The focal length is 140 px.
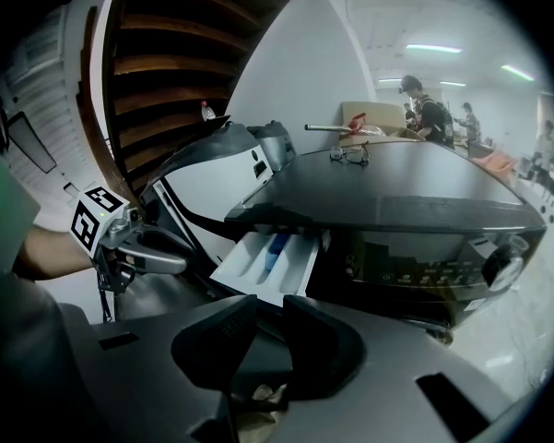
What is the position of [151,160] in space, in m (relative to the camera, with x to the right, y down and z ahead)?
(-1.243, -0.625, 1.033)

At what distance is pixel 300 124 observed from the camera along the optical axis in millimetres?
1317

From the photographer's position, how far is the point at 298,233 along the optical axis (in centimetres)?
20.6

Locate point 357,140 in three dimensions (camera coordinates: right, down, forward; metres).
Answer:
(0.435, -0.438, 0.639)

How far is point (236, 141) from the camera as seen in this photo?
51.3cm

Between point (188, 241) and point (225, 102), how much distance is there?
1687mm

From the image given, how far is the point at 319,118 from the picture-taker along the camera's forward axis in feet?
4.018

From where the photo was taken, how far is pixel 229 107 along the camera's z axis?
1.372 m

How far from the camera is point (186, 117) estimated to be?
1.089m

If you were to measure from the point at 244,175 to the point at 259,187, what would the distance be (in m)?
0.189

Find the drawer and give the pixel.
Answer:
[270,259]

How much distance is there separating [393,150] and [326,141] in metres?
1.216

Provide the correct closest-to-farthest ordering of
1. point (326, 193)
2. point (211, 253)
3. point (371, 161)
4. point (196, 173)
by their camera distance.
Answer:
point (326, 193) < point (371, 161) < point (196, 173) < point (211, 253)

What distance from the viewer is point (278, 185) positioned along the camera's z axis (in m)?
0.364

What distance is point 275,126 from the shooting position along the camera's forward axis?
1.052m

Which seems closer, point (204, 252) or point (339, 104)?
point (204, 252)

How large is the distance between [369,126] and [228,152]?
0.852m

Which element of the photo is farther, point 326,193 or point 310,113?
point 310,113
